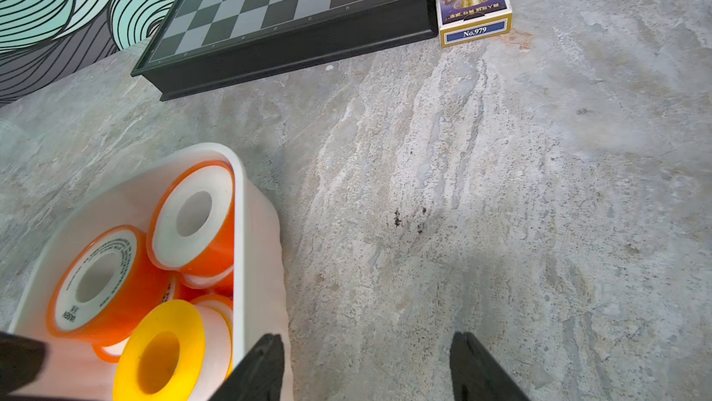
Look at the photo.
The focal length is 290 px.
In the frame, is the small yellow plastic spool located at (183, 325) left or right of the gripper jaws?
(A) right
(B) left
B
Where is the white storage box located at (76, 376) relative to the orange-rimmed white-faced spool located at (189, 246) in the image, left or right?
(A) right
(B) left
B
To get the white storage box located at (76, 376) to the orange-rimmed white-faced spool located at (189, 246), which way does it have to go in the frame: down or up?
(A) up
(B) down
A
